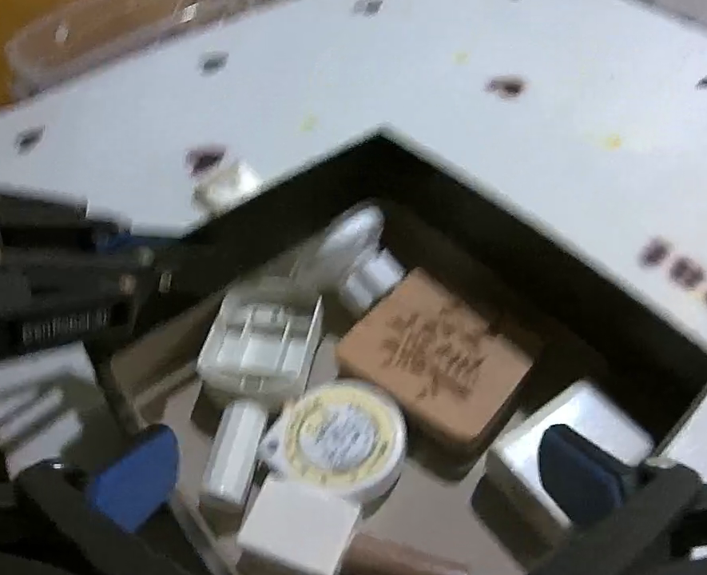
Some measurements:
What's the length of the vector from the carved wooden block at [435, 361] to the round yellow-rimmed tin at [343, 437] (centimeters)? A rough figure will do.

5 cm

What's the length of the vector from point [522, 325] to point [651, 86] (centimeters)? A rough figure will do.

30 cm

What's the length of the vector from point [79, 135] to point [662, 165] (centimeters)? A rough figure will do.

45 cm

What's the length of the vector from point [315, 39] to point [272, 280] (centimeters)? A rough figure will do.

33 cm

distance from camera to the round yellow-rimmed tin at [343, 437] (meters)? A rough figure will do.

0.23 m

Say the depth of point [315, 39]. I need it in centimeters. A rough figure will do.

53 cm

